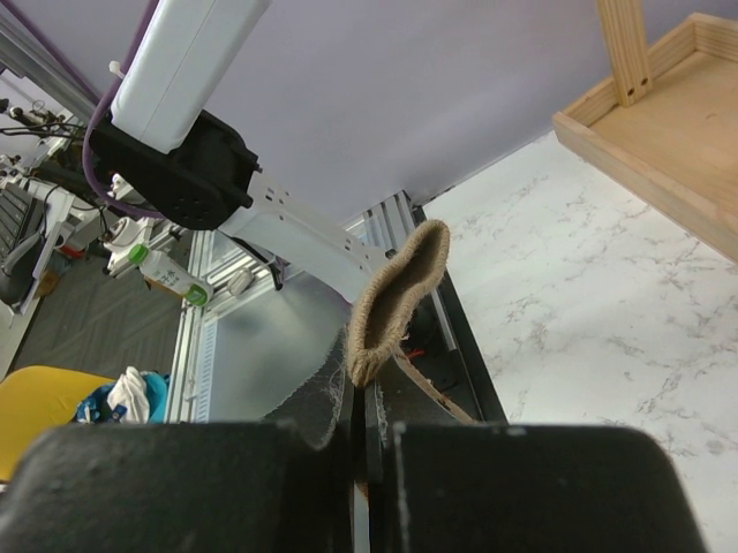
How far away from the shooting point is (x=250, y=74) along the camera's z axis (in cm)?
66.4

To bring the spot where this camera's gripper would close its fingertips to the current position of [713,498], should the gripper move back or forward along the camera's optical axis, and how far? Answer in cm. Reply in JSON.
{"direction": "forward", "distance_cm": 24.2}

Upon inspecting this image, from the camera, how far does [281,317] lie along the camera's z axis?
2.787 ft

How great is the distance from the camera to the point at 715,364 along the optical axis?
0.443 meters

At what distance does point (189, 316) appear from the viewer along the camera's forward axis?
3.361 feet

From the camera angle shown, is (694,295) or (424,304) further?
(424,304)

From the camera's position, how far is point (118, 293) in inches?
130.92

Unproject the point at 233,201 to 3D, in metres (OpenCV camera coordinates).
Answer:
(-0.119, -0.068, 0.400)

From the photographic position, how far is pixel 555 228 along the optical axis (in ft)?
2.063

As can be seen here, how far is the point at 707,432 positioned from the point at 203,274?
99.5 centimetres

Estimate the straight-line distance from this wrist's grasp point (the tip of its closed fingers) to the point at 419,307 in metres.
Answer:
0.491

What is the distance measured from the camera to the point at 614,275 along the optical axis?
547 millimetres

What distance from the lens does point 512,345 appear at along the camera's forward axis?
0.571 meters

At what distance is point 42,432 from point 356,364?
5.943 feet

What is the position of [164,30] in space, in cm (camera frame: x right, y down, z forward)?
(-13.4, -16.3, 29.5)

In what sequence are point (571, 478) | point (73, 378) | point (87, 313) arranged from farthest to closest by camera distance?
1. point (87, 313)
2. point (73, 378)
3. point (571, 478)

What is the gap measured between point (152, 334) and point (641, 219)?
270.3 centimetres

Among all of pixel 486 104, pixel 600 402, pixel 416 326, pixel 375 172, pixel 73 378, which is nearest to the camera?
pixel 600 402

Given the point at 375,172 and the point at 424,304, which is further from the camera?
the point at 375,172

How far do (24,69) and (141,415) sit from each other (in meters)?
1.154

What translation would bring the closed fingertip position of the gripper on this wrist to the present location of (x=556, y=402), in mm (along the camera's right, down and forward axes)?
(215, 120, 355)

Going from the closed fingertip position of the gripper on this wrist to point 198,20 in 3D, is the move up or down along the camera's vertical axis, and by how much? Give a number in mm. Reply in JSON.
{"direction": "up", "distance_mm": 188}

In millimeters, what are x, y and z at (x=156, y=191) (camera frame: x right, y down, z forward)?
(-178, -72, 378)

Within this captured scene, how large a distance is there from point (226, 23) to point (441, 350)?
46.0cm

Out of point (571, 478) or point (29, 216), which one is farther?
point (29, 216)

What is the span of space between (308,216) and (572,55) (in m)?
0.534

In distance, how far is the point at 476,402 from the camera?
0.557 metres
